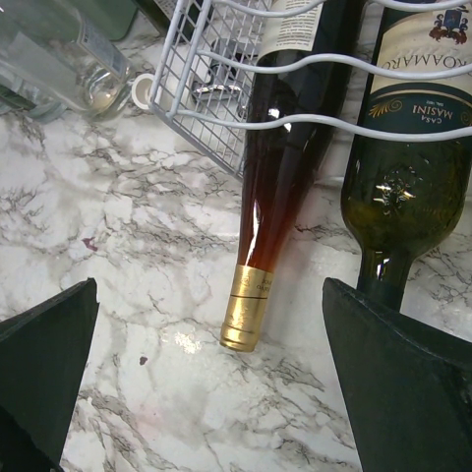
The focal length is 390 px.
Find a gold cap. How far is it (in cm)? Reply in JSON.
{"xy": [252, 282], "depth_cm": 28.4}
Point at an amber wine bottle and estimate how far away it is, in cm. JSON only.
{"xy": [284, 154], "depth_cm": 27.6}
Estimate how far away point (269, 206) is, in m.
0.282
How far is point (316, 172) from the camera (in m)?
0.290
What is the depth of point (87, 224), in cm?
44.0
